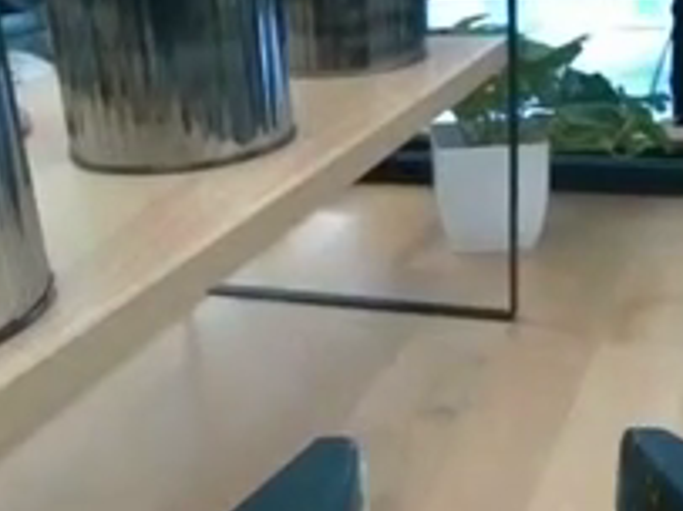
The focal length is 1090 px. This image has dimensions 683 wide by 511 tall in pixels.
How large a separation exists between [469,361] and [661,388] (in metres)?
0.092

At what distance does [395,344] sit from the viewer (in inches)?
21.48

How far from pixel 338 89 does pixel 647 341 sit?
0.207 meters

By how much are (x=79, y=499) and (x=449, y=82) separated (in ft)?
0.732

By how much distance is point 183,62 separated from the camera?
0.327 metres

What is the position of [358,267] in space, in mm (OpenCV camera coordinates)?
(10, 7, 646)

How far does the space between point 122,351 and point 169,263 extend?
2.9 cm

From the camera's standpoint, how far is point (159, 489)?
439 mm

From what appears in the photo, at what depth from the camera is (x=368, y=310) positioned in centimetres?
59.0

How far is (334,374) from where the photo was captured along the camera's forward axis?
20.46 inches

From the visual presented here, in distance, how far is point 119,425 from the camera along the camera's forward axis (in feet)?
1.624

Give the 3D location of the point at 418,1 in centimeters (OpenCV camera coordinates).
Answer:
(3.3, -10.8, 46.5)

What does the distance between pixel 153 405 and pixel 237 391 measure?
3.9 cm

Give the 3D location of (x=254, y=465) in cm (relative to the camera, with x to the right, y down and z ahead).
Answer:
(-3.6, 8.7, 45.0)

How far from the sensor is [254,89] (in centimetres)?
34.4

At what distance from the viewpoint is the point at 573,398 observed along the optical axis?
477 mm

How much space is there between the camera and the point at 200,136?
33.5 cm
